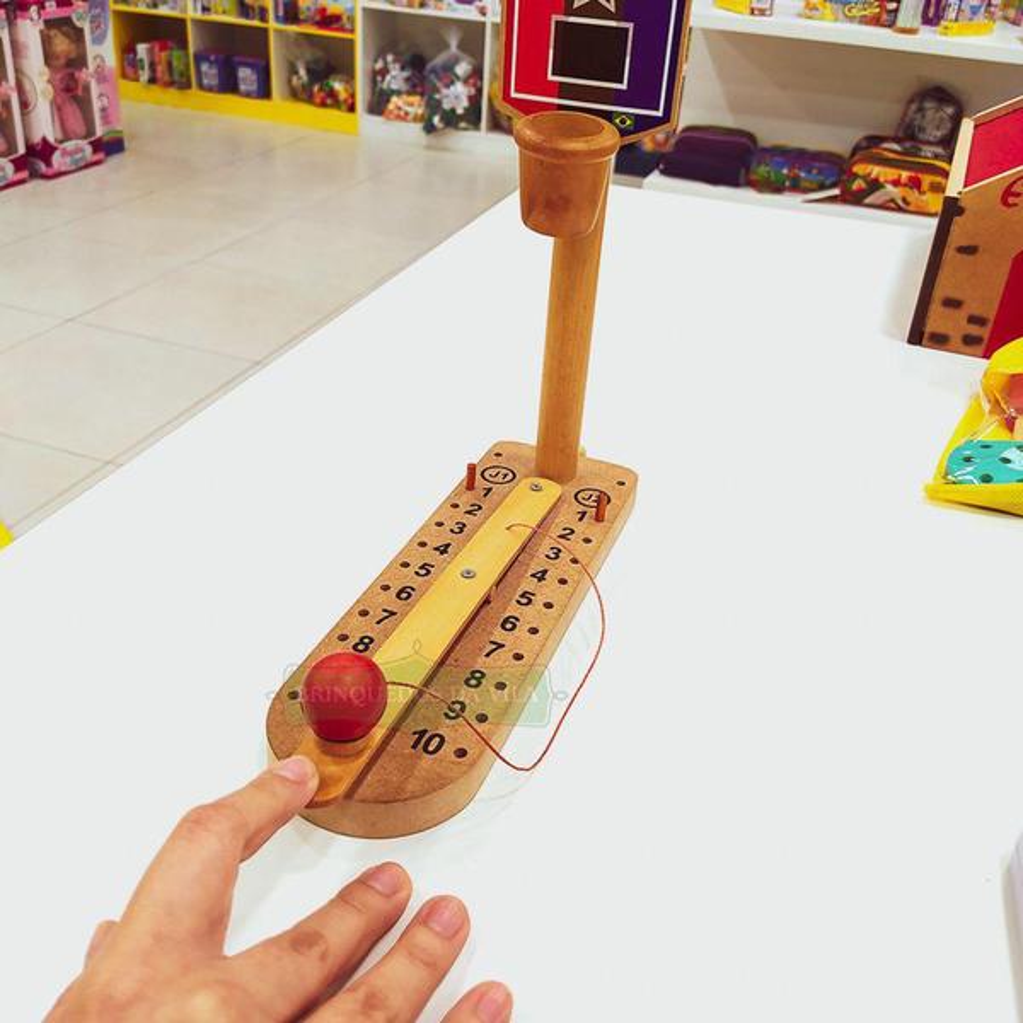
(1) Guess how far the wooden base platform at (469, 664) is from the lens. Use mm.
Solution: 814
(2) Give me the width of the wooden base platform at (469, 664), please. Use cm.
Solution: 9.6
